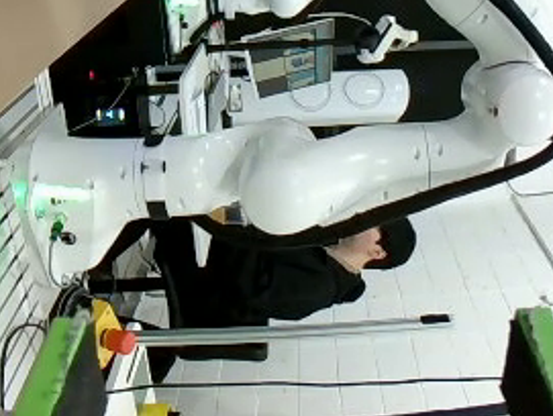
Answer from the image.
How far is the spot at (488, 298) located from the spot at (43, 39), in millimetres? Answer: 4014
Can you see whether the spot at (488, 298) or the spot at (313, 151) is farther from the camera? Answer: spot at (488, 298)
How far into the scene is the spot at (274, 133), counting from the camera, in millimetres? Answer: 970
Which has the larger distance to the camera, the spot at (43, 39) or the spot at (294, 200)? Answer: spot at (294, 200)
